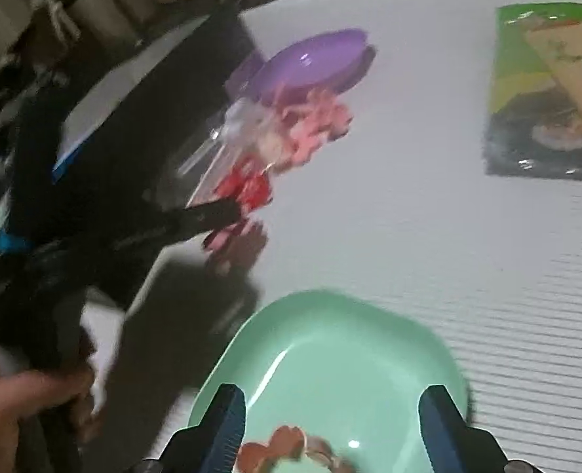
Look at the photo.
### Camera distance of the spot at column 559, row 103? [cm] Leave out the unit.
23.6

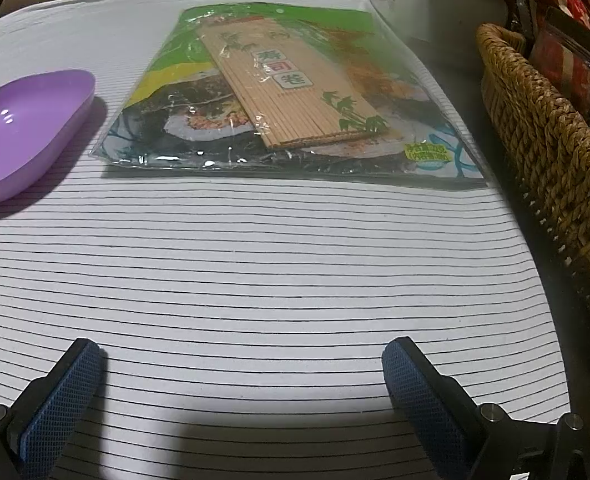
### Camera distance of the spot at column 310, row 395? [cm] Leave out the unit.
10.4

